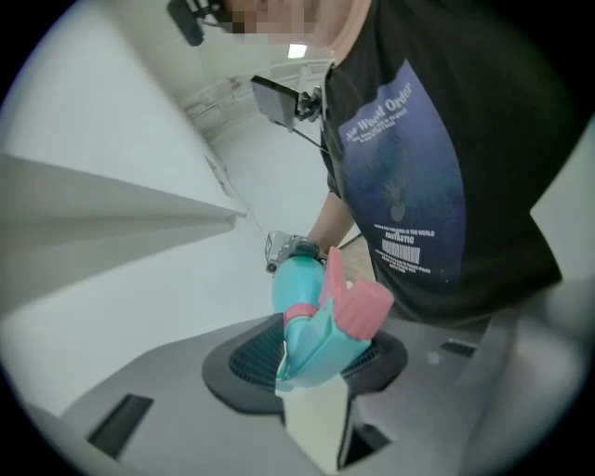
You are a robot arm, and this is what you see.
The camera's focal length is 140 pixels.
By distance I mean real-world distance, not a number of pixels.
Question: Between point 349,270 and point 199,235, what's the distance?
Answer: 2.01 metres

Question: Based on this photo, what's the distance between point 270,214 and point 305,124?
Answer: 1.89 metres

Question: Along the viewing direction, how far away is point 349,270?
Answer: 2.10 metres

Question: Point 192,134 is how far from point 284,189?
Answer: 1.52 metres

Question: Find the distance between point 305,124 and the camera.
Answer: 2.27 metres

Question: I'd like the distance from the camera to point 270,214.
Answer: 2.25 metres

